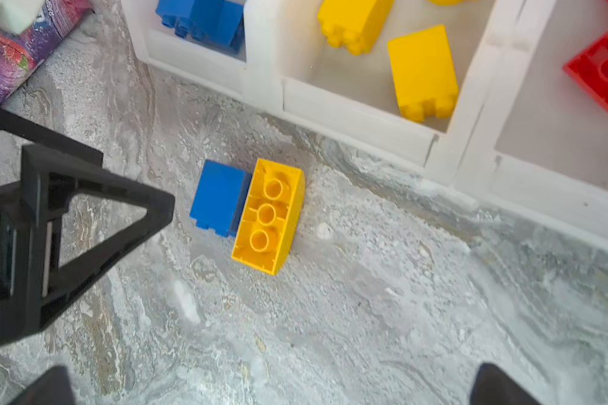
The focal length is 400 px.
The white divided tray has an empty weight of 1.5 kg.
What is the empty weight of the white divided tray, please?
The white divided tray weighs 1.5 kg when empty.

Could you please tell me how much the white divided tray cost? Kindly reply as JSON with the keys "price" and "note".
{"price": null, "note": "The price of the tray can't be told from the photo."}

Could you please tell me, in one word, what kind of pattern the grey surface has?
Marbled

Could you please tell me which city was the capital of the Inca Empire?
Cusco

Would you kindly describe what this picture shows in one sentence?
A black gripper is near a blue block and a yellow block on a grey surface, beside a white divided tray holding more coloured blocks.

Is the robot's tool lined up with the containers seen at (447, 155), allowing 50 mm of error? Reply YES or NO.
NO

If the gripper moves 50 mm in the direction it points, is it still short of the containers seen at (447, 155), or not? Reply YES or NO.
YES

